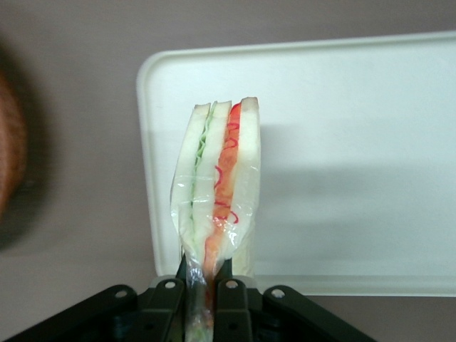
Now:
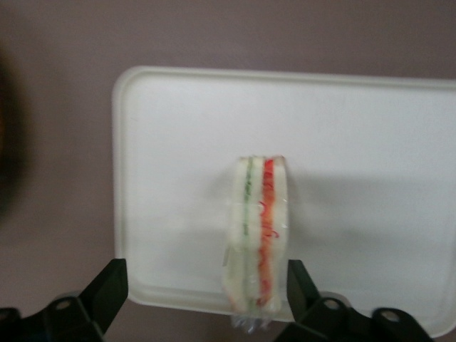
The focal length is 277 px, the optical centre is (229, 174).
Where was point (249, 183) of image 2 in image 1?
moved
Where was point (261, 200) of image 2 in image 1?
moved
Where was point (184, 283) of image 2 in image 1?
hidden
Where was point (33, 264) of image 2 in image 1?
[70, 267]
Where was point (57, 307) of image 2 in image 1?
on the gripper
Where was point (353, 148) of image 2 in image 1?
[385, 111]
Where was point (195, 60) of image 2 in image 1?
[217, 39]
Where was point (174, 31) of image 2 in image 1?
[193, 12]
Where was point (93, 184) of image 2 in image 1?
[123, 178]
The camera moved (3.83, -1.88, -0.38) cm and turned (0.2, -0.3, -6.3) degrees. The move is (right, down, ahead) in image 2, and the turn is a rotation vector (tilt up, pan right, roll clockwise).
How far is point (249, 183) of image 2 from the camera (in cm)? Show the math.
Same point in image 1: it moved, so can't triangulate
Depth ~ 27.2 cm
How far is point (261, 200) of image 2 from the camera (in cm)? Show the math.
Same point in image 1: it moved, so can't triangulate
Depth ~ 25.7 cm
